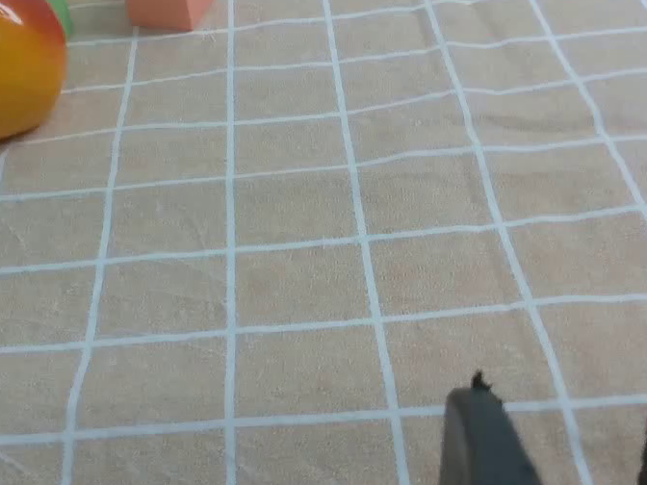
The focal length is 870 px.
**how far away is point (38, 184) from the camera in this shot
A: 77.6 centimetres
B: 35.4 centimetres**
B

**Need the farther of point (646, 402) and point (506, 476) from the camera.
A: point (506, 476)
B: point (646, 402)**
B

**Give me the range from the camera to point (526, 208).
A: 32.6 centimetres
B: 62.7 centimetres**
A

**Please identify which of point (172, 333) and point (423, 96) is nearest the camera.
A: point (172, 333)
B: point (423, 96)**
A

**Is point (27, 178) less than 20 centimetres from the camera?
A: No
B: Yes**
A

